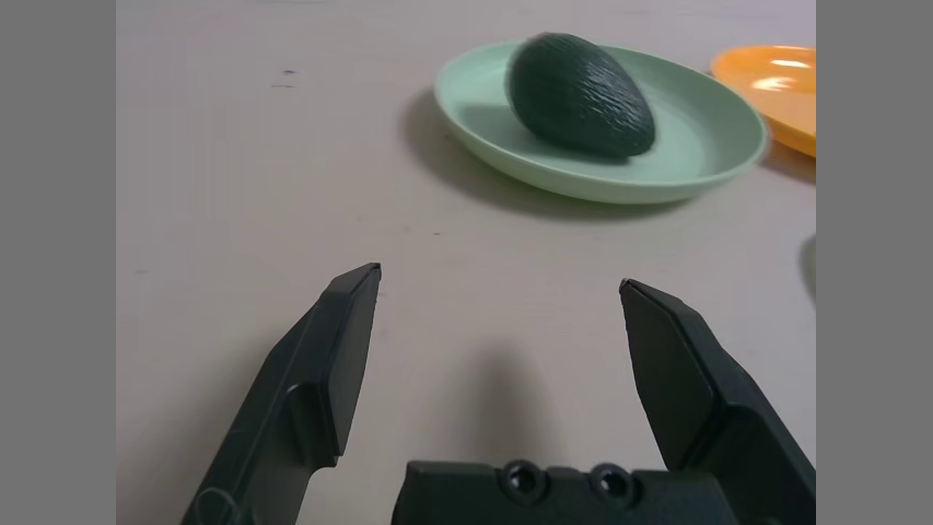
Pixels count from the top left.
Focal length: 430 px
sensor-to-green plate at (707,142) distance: 24.9 cm.
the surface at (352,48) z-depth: 33.9 cm.
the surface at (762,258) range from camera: 19.3 cm.
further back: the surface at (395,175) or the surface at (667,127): The surface at (667,127).
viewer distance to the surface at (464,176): 22.7 cm.
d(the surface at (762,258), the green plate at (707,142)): 8.8 cm.
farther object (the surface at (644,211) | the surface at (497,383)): The surface at (644,211).
